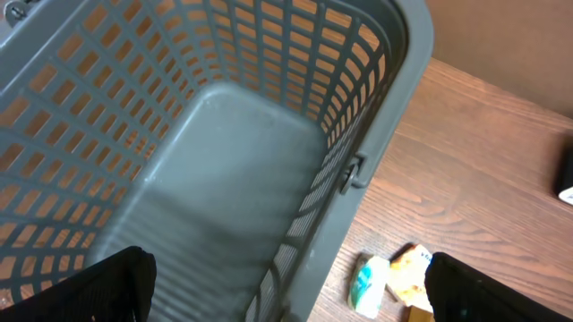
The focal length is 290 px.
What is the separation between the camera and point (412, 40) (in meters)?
0.203

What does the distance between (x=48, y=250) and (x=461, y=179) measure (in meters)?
0.580

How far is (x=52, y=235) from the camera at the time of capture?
1.097 feet

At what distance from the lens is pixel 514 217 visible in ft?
1.479

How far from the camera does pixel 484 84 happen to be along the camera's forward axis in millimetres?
521

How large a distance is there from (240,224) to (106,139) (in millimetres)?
212

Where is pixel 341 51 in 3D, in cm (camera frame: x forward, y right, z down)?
(31.1, 5.8, -11.8)

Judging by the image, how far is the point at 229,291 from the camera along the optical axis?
0.411 meters

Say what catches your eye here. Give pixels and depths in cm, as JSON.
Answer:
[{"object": "grey basket", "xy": [224, 179], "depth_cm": 45.6}]

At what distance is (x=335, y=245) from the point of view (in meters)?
0.159

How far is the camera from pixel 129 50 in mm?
329

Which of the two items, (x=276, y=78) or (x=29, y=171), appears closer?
(x=29, y=171)

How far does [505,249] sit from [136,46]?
57.7cm

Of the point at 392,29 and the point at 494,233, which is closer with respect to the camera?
the point at 392,29

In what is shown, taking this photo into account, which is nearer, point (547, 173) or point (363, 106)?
point (363, 106)

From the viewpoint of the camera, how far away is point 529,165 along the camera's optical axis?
1.559 ft

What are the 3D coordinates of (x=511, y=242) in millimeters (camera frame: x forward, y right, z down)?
(439, 342, 124)

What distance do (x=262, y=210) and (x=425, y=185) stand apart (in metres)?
0.263
